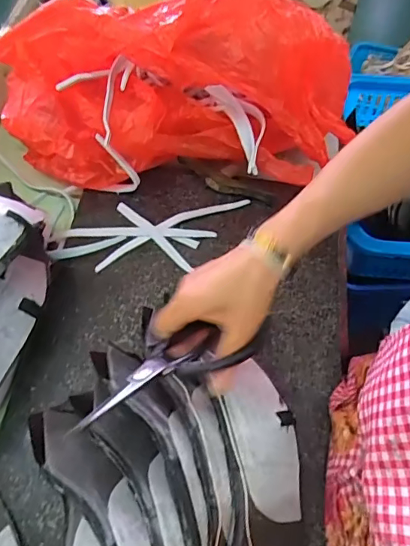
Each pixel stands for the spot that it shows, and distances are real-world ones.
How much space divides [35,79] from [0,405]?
0.37 metres

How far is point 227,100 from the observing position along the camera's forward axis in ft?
1.91

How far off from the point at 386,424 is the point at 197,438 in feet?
0.61

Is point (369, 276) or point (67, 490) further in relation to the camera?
point (369, 276)

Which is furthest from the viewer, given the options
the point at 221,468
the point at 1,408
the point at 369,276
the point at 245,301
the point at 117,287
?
the point at 369,276

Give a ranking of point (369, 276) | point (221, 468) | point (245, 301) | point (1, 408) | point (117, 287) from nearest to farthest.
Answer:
1. point (245, 301)
2. point (221, 468)
3. point (1, 408)
4. point (117, 287)
5. point (369, 276)

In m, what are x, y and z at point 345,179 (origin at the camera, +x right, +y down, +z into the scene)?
(0.109, -0.073, 0.373)

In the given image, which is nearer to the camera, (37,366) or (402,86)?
(37,366)

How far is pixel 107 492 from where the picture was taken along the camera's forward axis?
44.0 cm

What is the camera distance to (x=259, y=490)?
42.5cm

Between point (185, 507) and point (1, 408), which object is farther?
point (1, 408)

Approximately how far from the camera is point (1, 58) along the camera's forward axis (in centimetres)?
56.1

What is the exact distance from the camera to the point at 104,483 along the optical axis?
44.5cm

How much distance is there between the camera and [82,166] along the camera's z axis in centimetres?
59.6

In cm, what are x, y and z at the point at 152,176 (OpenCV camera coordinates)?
(-7.1, -13.0, 63.1)

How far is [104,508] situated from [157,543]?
0.186 feet

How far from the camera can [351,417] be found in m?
0.42

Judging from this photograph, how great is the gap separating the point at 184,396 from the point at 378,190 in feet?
0.82

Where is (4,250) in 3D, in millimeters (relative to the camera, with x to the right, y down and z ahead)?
(-182, -21, 427)

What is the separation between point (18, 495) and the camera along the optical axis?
0.46m

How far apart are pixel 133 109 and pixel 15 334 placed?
0.945 feet

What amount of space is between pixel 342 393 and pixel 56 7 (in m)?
0.52

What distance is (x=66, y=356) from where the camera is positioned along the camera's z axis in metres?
0.52
